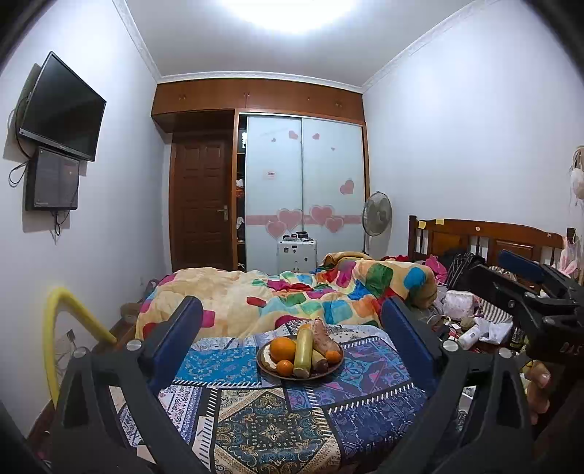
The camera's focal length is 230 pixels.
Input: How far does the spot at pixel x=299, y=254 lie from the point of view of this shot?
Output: about 200.6cm
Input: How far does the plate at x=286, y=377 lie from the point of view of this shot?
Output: about 37.1cm
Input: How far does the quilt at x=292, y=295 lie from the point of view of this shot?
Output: about 97.7cm
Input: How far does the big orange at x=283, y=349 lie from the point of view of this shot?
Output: about 41.3cm
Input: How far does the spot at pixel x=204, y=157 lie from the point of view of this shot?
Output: about 263.7cm
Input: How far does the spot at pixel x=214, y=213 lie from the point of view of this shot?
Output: about 271.8cm
